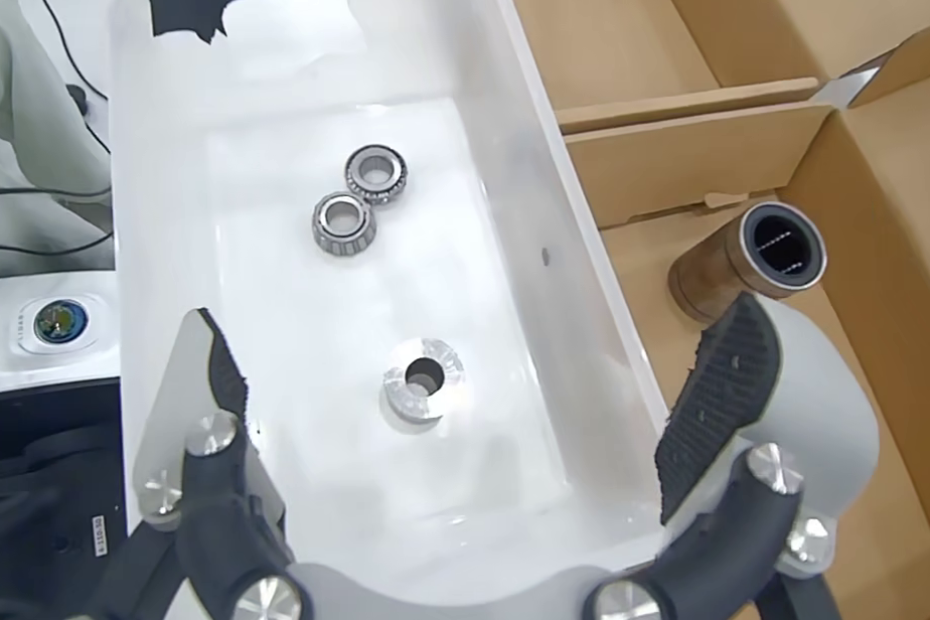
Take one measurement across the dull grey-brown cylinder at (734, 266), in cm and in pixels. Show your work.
Actual size ≈ 8.5 cm
Endpoints: (672, 294), (817, 230)
Size in pixels = √((817 - 672)² + (294 - 230)²) = 158 px
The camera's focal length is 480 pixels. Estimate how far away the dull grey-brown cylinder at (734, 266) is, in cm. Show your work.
Depth = focal length · actual size / size in pixels = 480 · 8.5 / 158 = 25.8 cm
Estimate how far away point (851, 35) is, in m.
0.30
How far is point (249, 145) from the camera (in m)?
0.31
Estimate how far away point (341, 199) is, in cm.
28.9
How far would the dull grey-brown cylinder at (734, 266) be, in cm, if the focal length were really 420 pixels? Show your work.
Depth = focal length · actual size / size in pixels = 420 · 8.5 / 158 = 22.6 cm
